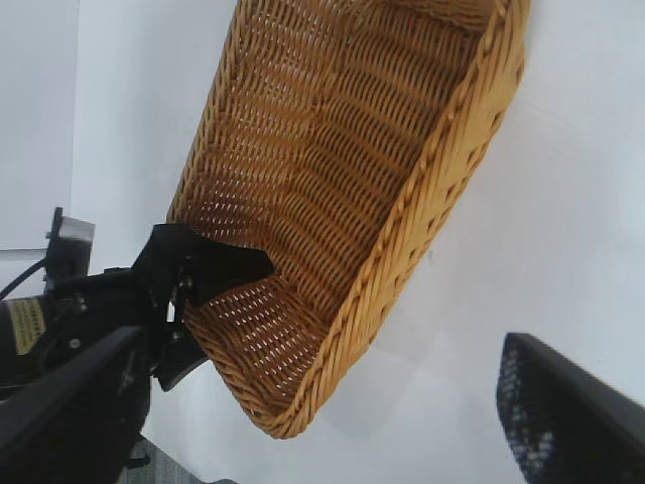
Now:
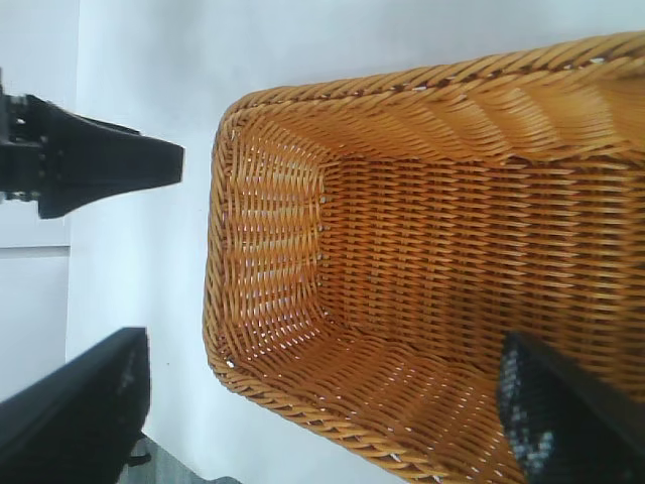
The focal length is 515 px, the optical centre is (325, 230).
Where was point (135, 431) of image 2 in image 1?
on the gripper
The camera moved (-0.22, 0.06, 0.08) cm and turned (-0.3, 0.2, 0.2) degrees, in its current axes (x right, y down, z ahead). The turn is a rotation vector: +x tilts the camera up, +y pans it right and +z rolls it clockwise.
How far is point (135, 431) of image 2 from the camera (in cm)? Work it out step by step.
In image 1: it moves with the camera, so can't triangulate
Depth by eye ~ 11.3 cm
